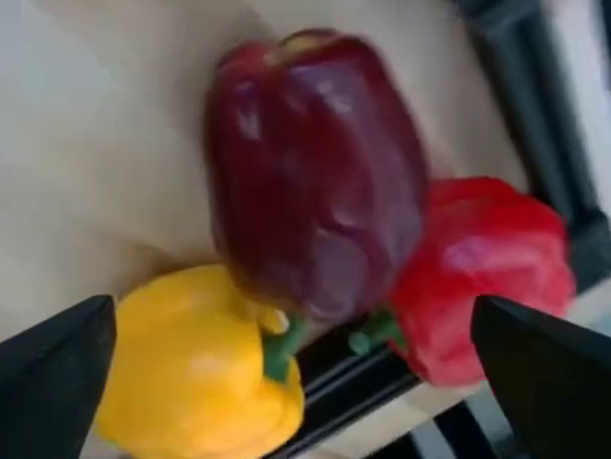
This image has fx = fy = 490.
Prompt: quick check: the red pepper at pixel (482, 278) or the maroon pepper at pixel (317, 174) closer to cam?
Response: the maroon pepper

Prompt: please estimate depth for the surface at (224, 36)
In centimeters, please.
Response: 15.9 cm

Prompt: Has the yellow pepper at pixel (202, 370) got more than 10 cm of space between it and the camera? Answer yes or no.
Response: yes

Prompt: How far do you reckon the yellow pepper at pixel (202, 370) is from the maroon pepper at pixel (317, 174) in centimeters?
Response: 8.5 cm

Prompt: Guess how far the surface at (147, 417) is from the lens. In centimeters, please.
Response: 17.4 cm

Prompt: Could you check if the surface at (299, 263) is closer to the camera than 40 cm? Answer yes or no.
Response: yes

